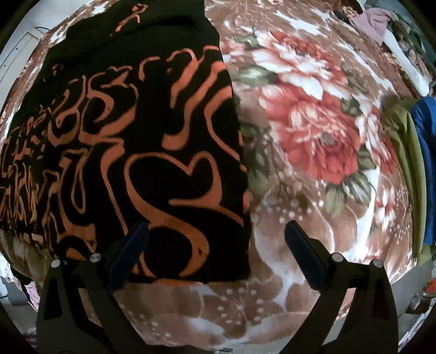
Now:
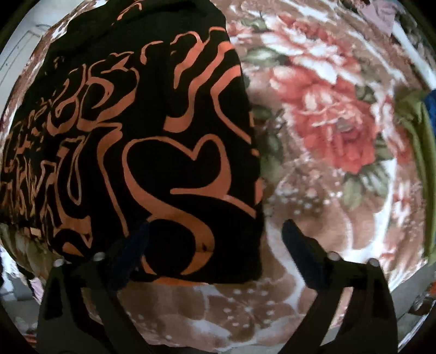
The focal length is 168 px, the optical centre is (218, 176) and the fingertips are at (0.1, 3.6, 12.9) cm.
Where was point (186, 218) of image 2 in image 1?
[183, 226]
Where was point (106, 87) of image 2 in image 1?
[107, 101]
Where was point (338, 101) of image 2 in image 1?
[323, 117]
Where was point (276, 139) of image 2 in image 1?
[263, 155]
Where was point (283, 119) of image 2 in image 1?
[269, 136]
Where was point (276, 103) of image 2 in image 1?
[264, 121]
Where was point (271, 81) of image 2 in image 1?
[259, 100]
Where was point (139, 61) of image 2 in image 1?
[138, 78]
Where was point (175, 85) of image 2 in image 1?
[172, 105]
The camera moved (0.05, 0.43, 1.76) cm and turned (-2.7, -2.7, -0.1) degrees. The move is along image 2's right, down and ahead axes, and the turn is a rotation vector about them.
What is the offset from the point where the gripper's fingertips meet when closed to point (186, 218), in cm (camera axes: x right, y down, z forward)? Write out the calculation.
Match in image 1: (183, 226)
Lens distortion: small
Corrected for the turn = (183, 226) rotated by (2.7, 2.7, 0.1) degrees = (191, 217)
Shift in x = 191 - 186 = 5 px, too small to triangulate
Depth by eye: about 11.1 cm
Right of the camera = (x - centre x) * depth / focal length = (186 - 218) * 11.1 / 168 = -2.1 cm
Down from the camera = (y - centre y) * depth / focal length = (218 - 176) * 11.1 / 168 = 2.8 cm
From the fingertips = (right, down, depth) - fingertips = (-2.1, 2.8, 11.1) - (0.1, 3.6, 12.9) = (-2.2, -0.8, -1.8) cm
Between the fingers? maybe
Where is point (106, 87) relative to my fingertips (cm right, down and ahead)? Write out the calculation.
Match in image 1: (107, 101)
Lens distortion: too large to triangulate
Depth by eye: about 13.9 cm
Right of the camera: about -12.7 cm
Down from the camera: about -10.2 cm
From the fingertips = (right, down, depth) - fingertips = (-12.7, -10.2, 13.9) - (0.1, 3.6, 12.9) = (-12.8, -13.8, 1.0) cm
Between the fingers? no
